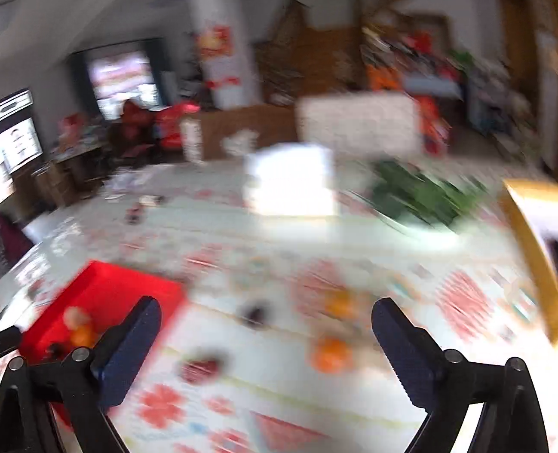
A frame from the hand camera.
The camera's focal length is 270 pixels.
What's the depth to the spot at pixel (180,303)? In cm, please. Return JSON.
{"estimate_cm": 30.6}
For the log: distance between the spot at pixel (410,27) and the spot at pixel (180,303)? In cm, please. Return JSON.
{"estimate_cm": 485.3}
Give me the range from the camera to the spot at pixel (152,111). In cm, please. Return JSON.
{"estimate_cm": 326.1}
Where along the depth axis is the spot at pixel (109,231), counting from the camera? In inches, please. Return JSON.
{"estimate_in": 21.4}
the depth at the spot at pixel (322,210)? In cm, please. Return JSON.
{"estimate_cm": 43.5}
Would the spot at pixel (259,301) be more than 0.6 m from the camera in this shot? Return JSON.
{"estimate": false}
